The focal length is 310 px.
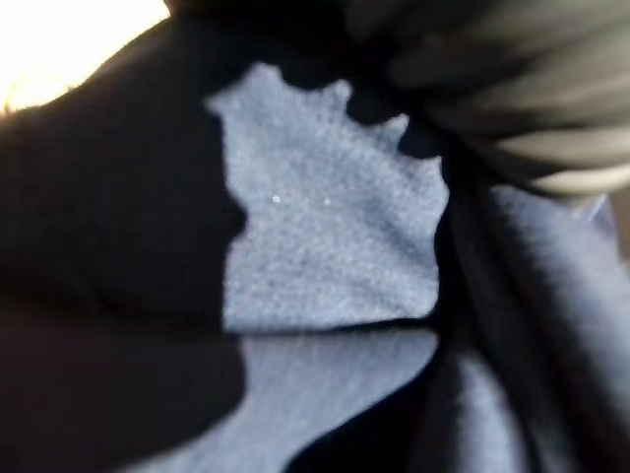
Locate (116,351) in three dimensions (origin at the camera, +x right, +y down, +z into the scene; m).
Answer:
(-0.035, 0.017, 0.053)

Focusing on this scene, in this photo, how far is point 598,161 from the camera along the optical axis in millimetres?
63

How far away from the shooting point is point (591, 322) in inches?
2.47

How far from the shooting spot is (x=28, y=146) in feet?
0.204

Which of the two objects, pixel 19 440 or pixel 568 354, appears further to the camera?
pixel 568 354

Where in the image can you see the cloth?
(325, 256)

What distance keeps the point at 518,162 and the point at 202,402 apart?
8.0 centimetres

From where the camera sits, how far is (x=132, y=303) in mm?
58

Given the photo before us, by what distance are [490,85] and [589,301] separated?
0.159 feet

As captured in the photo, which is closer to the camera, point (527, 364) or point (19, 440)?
point (19, 440)

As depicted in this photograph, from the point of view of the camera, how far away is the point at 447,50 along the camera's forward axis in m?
0.060

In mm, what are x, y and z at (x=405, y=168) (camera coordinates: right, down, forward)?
(21, -22, 78)

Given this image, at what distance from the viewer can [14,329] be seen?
51 millimetres

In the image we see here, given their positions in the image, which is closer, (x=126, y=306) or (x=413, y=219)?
(x=126, y=306)

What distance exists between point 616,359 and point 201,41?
0.367 feet

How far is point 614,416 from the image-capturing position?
6.8cm

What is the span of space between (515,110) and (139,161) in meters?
0.076

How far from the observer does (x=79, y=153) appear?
6.2 cm
